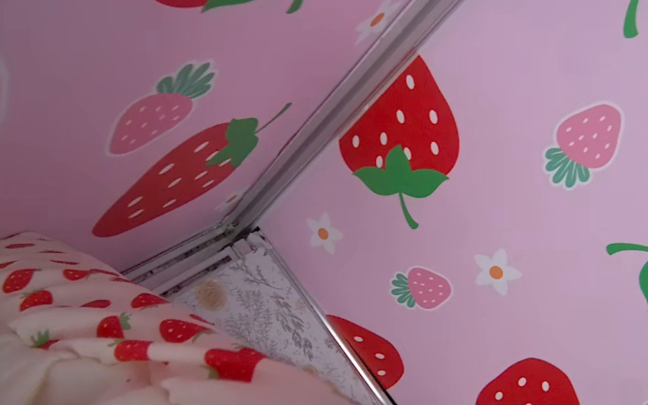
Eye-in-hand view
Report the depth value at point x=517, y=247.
55.6 cm
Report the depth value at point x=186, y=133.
43.8 cm
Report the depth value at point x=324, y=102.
59.8 cm
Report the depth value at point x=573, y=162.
48.7 cm
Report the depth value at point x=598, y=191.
47.9 cm
